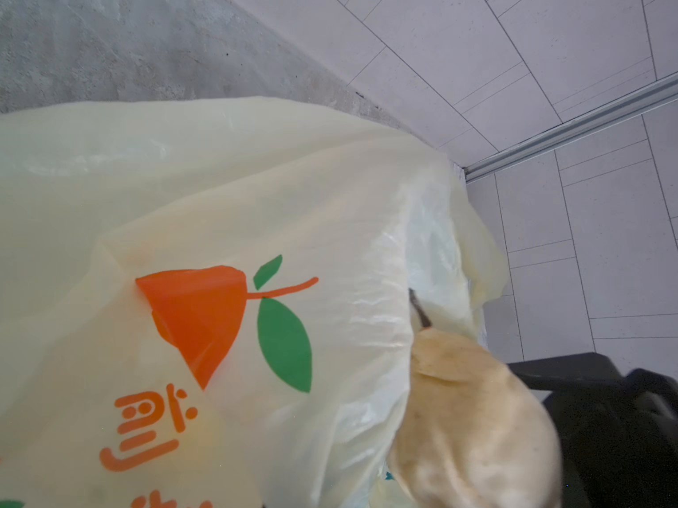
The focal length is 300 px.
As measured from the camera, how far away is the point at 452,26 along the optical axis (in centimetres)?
49.5

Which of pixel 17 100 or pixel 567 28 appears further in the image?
pixel 567 28

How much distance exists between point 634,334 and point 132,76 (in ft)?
3.005

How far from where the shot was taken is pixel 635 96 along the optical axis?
0.671 m

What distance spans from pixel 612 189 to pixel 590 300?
0.219m

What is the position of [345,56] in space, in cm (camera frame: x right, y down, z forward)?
(0.6, -30.3, 51.0)

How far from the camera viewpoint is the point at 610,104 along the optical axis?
2.273ft

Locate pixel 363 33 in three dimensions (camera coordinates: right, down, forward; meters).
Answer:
(0.033, -0.314, 0.480)

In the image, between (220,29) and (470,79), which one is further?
(470,79)

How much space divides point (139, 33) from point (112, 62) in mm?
47

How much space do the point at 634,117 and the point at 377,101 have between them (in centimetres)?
51.9

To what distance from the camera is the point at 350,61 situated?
52.0 centimetres

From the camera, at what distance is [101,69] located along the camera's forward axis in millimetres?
256

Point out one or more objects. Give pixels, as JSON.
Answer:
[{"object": "plastic film", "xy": [208, 199]}, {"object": "beige round fruit", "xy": [476, 429]}]

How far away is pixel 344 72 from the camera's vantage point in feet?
1.760

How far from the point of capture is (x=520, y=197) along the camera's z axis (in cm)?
80.8

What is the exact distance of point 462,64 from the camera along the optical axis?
558 millimetres

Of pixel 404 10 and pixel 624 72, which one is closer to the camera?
pixel 404 10
